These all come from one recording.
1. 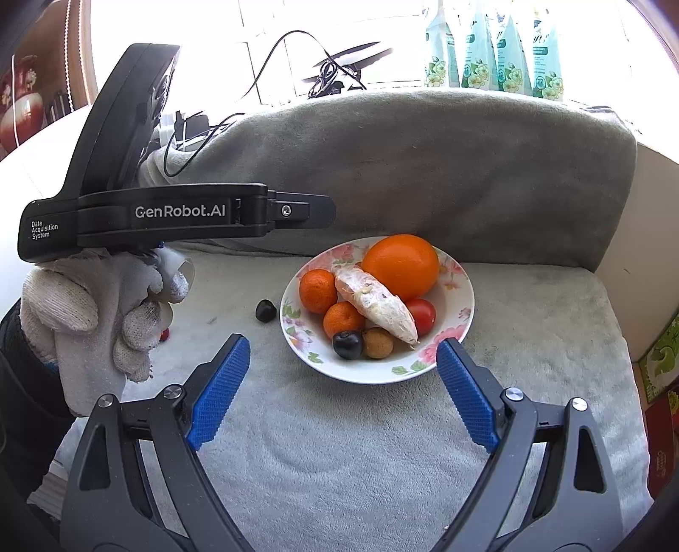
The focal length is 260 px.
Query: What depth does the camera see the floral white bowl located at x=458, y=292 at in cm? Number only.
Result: 22.1
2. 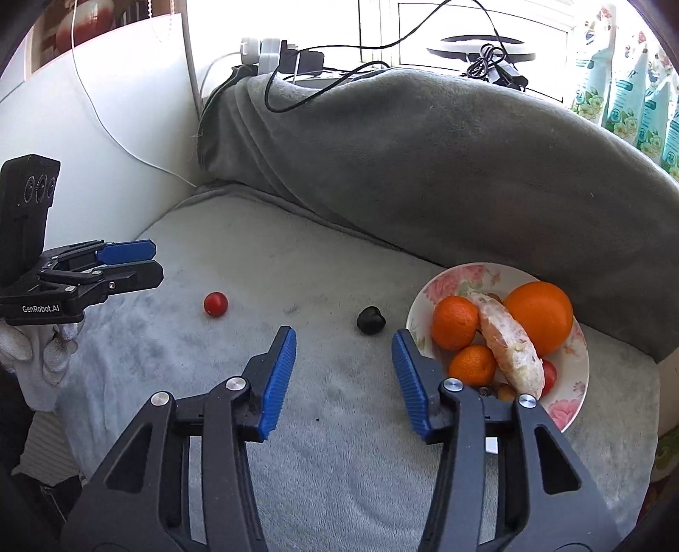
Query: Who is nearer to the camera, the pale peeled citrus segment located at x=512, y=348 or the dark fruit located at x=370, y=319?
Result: pale peeled citrus segment
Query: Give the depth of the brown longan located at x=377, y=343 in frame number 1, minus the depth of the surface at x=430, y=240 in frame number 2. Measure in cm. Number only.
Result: -6.8
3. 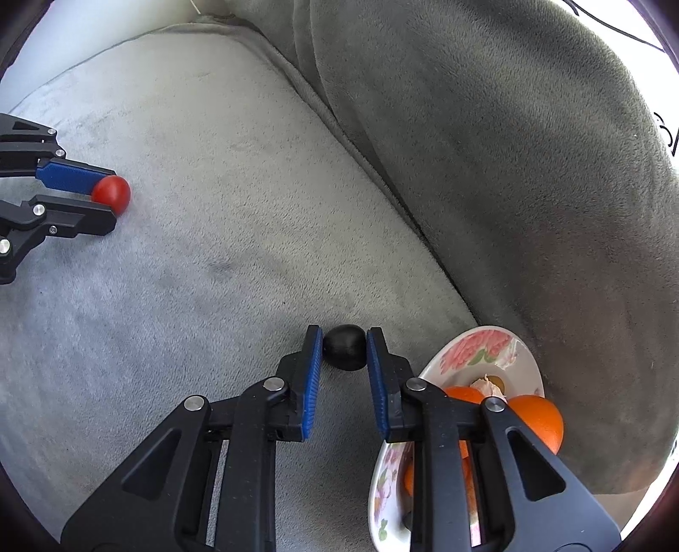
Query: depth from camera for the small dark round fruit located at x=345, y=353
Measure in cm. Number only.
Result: 11.5
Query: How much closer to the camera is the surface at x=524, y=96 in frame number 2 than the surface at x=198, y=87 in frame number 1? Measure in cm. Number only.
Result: 59.6
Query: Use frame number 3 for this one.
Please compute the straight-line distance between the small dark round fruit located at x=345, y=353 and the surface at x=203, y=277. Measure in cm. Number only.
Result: 7.6
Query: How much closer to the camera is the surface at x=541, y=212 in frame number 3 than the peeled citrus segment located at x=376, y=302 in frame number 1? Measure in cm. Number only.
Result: 10.1
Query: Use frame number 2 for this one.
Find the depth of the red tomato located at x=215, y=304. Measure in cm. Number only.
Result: 23.4
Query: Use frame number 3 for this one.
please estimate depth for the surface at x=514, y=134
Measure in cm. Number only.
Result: 8.6
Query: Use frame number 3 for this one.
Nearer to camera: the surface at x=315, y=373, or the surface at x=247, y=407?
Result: surface at x=247, y=407
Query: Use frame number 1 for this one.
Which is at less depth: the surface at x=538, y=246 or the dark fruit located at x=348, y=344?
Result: dark fruit located at x=348, y=344
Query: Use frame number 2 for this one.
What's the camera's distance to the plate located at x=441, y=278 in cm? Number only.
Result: 22.2
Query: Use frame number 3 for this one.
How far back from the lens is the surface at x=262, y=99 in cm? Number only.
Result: 16.5
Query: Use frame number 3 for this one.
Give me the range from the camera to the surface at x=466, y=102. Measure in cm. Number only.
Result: 9.7
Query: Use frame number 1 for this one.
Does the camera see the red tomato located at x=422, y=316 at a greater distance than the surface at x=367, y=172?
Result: No
